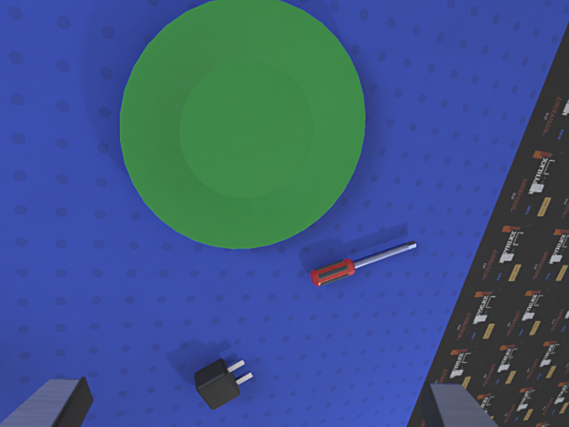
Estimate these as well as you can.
- Relative to the hand, does the plate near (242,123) fall on the left or right?
- left
- Is the gripper currently to the right of the plug, so that it must move left? True or false?
- true
- How far away from the viewer does point (327,13) sit? Round it.
- about 0.33 m
- In the photo, does the screwdriver appear to the left of the hand? True or false?
- false
